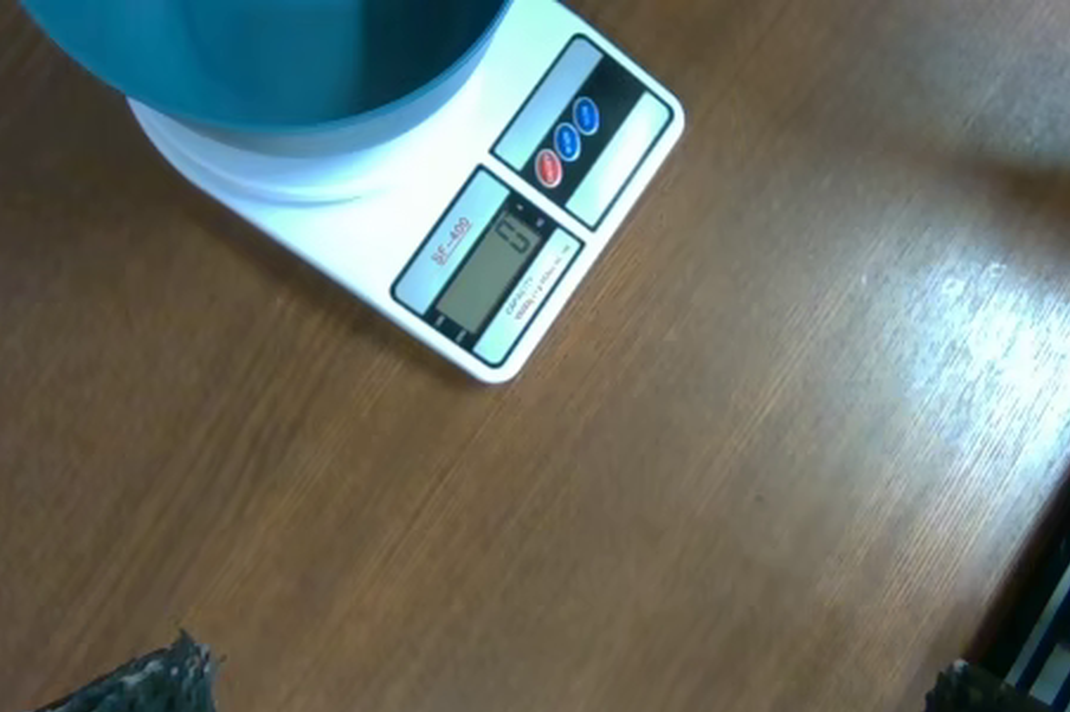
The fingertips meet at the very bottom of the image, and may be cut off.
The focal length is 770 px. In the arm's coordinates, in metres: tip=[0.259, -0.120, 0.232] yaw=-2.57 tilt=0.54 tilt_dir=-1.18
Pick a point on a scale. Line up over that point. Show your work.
Scale: pixel (455, 216)
Going straight down, the gripper lands at: (520, 543)
Error right in the image ≈ -0.030 m
Error up in the image ≈ 0.137 m
Image right, in the arm's axes = (cos(yaw), sin(yaw)) = (cos(-2.57), sin(-2.57)) = (-0.841, -0.541)
Image up, in the arm's axes = (-sin(yaw), cos(yaw)) = (0.541, -0.841)
Move = error right × image right + error up × image up = -0.030 × (-0.841, -0.541) + 0.137 × (0.541, -0.841) = (0.099, -0.099) m
Goal = tip + move = (0.259, -0.120) + (0.099, -0.099) = (0.358, -0.219) m
Length of the move = √(0.099² + (-0.099)²) = 0.140 m
Lined up before the move (within 0.02 m)? 0.140 ≥ 0.02, so no
